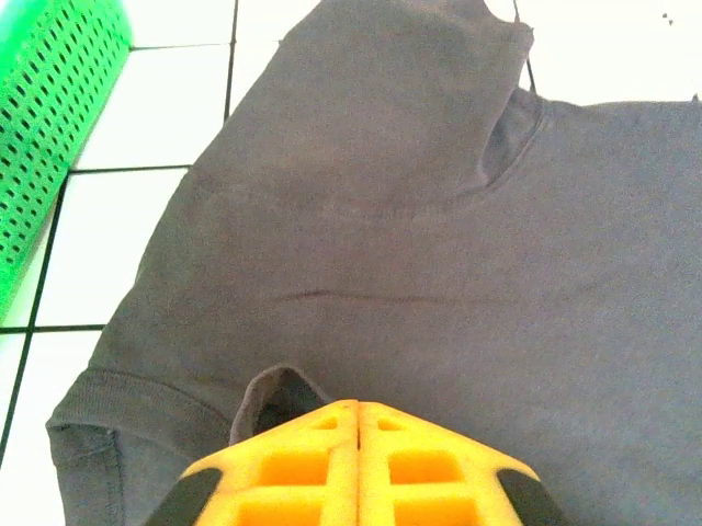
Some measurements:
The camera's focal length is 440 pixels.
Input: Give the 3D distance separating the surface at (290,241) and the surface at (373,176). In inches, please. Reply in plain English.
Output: Straight-line distance, the surface at (290,241) to the surface at (373,176): 2.5 inches.
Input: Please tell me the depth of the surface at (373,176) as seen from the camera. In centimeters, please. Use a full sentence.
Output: The z-distance from the camera to the surface at (373,176) is 25.9 centimeters.
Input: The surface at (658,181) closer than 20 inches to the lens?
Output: yep
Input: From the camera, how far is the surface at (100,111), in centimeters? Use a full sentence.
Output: The surface at (100,111) is at a depth of 28.2 centimeters.
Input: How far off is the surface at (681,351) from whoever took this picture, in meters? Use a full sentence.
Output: Relative to the camera, the surface at (681,351) sits at a depth of 0.217 meters.
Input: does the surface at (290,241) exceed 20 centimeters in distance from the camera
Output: yep
